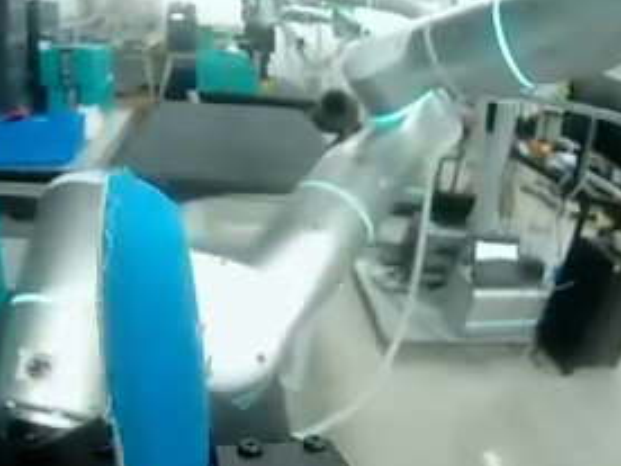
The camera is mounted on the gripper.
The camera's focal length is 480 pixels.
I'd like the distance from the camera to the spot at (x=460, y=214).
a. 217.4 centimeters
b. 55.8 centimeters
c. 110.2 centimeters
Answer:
a
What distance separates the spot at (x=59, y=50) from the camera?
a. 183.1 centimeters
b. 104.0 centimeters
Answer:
a
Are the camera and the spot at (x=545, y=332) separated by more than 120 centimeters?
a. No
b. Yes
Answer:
b
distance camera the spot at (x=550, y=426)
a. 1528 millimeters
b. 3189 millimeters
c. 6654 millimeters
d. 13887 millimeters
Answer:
a
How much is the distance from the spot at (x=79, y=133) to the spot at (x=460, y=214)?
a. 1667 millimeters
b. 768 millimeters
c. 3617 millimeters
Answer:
a
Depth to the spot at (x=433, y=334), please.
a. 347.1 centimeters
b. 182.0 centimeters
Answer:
b
